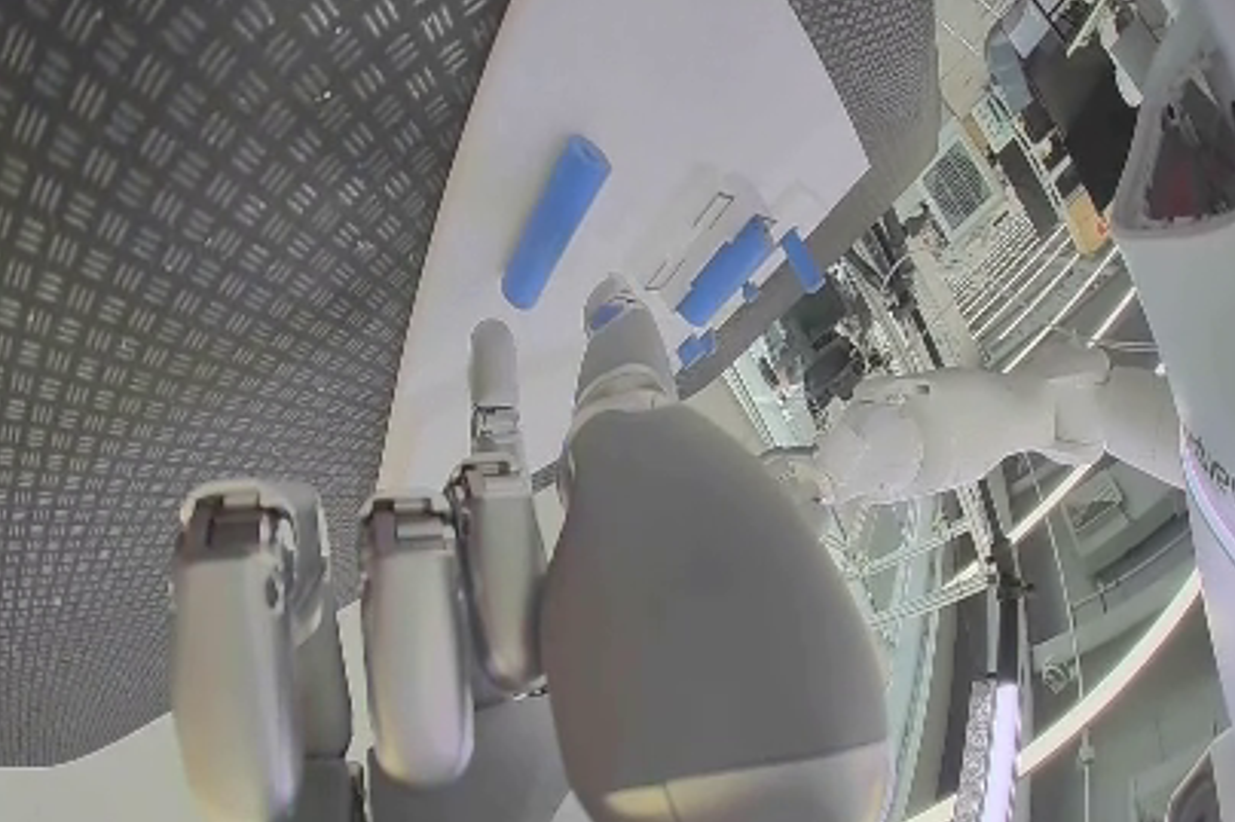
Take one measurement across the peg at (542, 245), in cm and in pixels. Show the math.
Physical span ≈ 4.9 cm
Edge pixels: (514, 303), (593, 144)
Span in pixels = √((593 - 514)² + (303 - 144)²) = 178 px
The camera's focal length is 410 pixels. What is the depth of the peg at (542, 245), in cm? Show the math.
Depth = focal length × physical span / span in pixels = 410 × 4.9 / 178 = 11.3 cm
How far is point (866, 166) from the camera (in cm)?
28.7
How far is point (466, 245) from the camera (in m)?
0.122
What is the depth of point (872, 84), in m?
0.173
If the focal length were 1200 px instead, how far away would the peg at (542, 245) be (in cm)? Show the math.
Depth = focal length × physical span / span in pixels = 1200 × 4.9 / 178 = 33.0 cm
